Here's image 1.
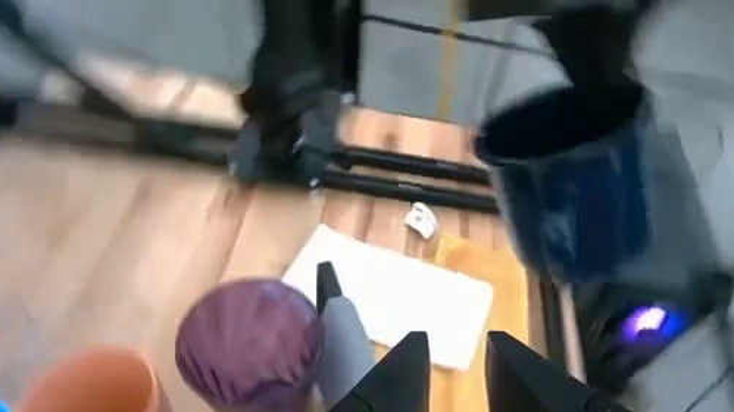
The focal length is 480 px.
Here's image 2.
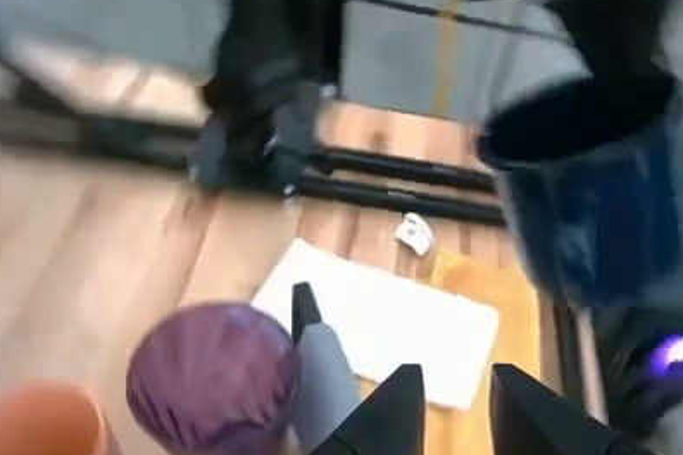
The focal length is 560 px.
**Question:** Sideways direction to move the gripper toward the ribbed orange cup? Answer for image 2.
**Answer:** left

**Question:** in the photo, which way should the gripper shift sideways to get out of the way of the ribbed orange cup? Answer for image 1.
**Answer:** right

